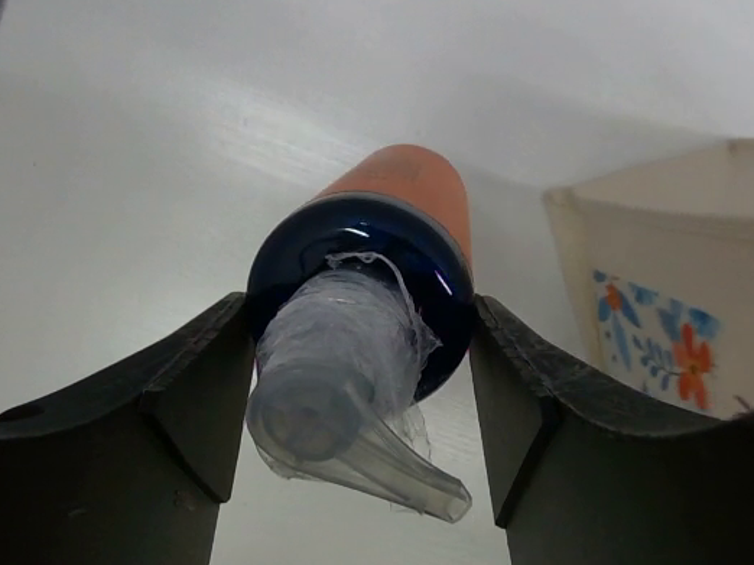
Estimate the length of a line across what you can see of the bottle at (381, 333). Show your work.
True size ≈ 5.2 cm
Opposite edges: (253, 333), (471, 333)
Size in the image = 471 - 253 = 218 px
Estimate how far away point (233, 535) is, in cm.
40.5
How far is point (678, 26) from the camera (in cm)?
39.2
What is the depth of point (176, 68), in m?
0.372
